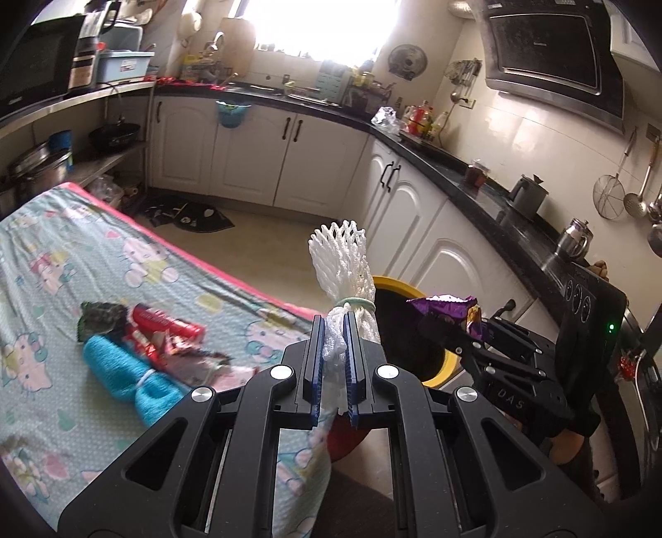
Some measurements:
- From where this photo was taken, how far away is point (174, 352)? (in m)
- 0.207 m
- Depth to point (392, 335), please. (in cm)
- 59.4 cm
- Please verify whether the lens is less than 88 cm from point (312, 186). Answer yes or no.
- No
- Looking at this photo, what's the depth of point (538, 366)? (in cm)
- 13.2 cm
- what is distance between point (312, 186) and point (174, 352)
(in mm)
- 1369 mm
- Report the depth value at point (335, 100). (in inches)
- 61.1 in
